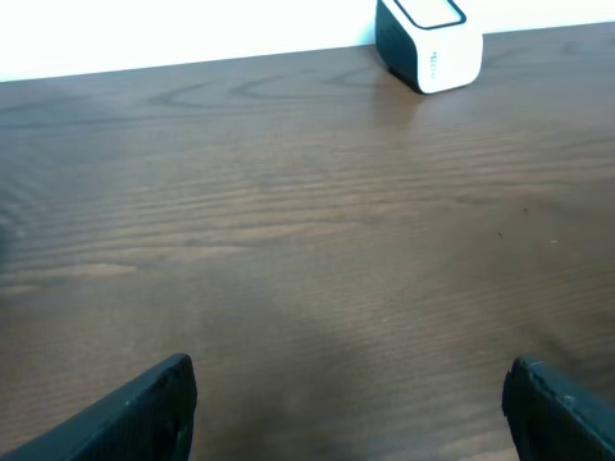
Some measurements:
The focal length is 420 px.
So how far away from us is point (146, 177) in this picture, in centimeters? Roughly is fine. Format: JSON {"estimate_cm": 37}
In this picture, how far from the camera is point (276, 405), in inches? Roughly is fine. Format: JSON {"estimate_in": 9}
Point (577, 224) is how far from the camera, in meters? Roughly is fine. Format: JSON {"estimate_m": 0.30}
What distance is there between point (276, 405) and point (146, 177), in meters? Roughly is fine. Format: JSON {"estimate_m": 0.24}
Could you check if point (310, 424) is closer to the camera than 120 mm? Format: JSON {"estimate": false}
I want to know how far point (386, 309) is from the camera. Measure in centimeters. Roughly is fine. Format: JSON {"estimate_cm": 26}
